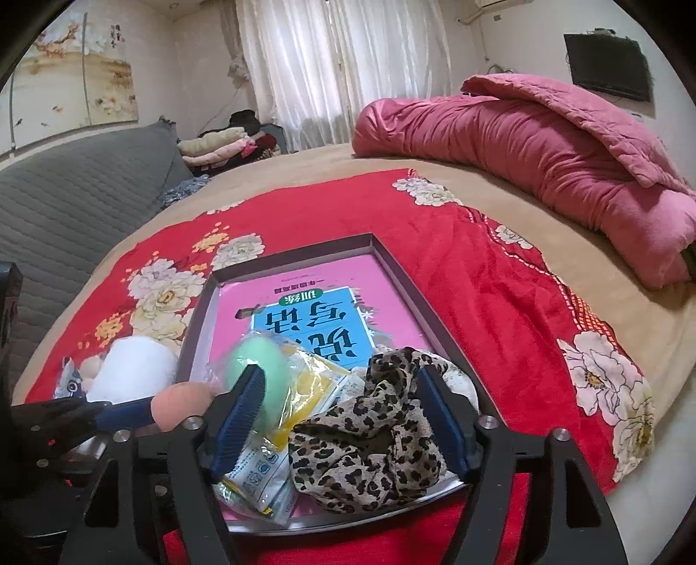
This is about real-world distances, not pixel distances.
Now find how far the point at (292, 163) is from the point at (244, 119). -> Taking depth into account, the point at (244, 119) and the point at (292, 163) are 1.592 m apart.
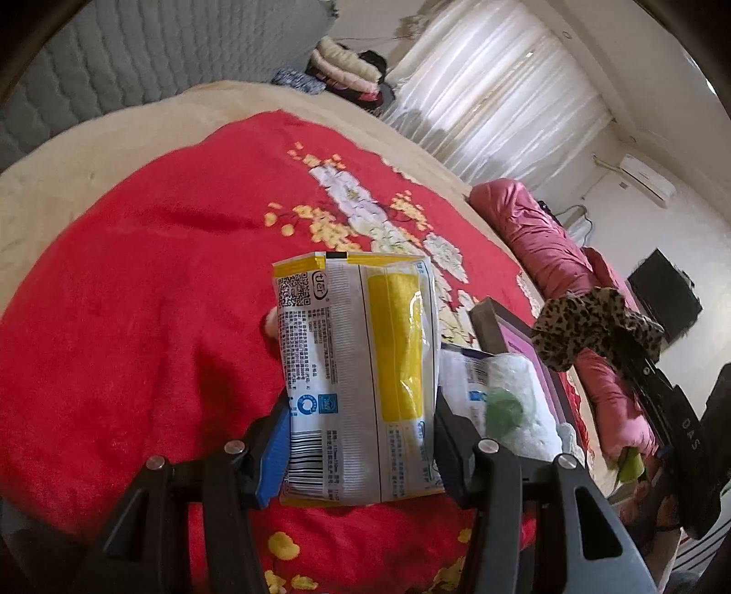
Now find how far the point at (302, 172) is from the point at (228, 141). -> Taking depth into account, the point at (228, 141) and the point at (302, 172) are 0.121 m apart.
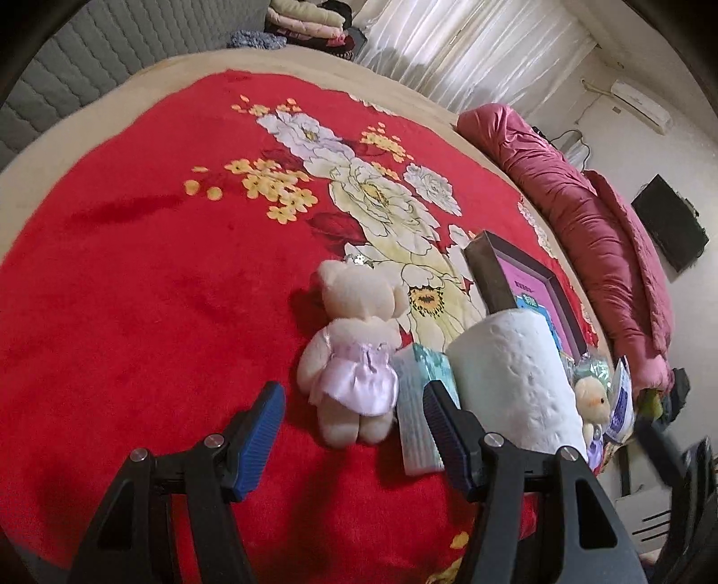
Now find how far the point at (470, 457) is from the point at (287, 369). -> Taking depth into account, the point at (287, 369) and the point at (470, 457) are 0.110 m apart.
